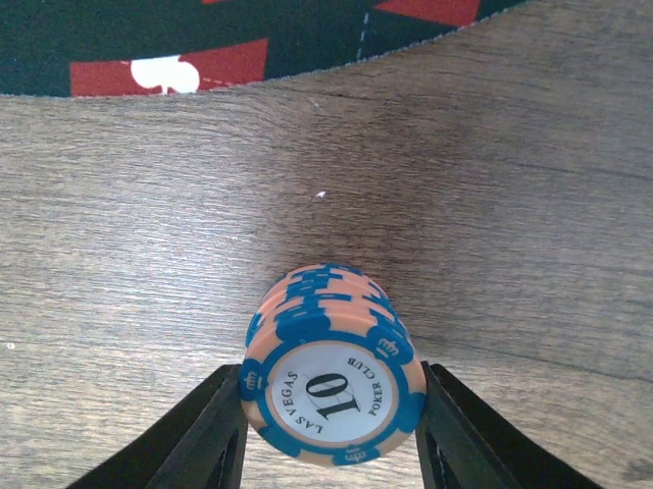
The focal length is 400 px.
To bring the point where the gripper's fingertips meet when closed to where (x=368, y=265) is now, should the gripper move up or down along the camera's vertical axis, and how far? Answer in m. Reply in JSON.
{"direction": "up", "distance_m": 0.029}

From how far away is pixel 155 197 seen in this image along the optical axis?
103 mm

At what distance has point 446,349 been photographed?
0.11 m

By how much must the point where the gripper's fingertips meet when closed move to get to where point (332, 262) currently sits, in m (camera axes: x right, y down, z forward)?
(0.000, -0.030, 0.011)

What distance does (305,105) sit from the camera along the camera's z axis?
0.09 metres

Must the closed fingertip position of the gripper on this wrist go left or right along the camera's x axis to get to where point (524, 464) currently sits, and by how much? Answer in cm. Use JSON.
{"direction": "right", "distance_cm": 2.5}

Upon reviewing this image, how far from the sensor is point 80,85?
9.1cm

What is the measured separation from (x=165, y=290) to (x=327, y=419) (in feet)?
0.19

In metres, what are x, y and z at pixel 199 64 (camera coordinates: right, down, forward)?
(-0.028, -0.040, 0.089)

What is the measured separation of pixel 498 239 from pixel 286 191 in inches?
2.19

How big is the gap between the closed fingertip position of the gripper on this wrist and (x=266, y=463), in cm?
5.8

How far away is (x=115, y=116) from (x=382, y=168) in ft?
0.22

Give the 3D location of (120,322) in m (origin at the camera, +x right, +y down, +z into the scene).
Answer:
(-0.060, 0.023, 0.116)

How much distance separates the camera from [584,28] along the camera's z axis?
85 millimetres

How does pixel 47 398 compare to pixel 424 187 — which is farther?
pixel 47 398

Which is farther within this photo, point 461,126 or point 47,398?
point 47,398

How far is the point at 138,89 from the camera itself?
91 mm

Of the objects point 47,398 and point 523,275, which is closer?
point 523,275

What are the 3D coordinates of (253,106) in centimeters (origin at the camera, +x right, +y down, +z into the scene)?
(-1.7, -3.3, 9.4)

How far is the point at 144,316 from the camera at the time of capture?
115mm

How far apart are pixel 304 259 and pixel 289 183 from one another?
0.02 meters

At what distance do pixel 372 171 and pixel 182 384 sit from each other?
0.286ft

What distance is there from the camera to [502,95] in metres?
0.09

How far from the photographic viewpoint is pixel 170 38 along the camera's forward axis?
8.7 centimetres

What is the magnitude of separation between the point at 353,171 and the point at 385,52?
0.03 meters
